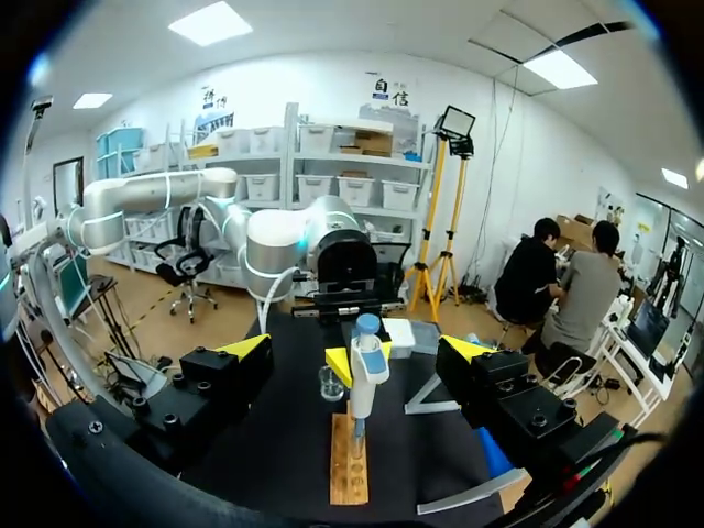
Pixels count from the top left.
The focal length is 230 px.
Estimate depth: the pipette located at (367, 363). No need to be exact. Tell me briefly.
Answer:
16 centimeters or so.
The pipette located at (367, 363) is how far from the spot at pixel (178, 240)? No need to be exact. Answer in a sentence.
Answer:
That's roughly 233 centimeters.
how far away is the spot at pixel (178, 240) from the camera in this shot
No need to be exact. Tell me briefly.
Answer:
Roughly 173 centimeters from the viewpoint.
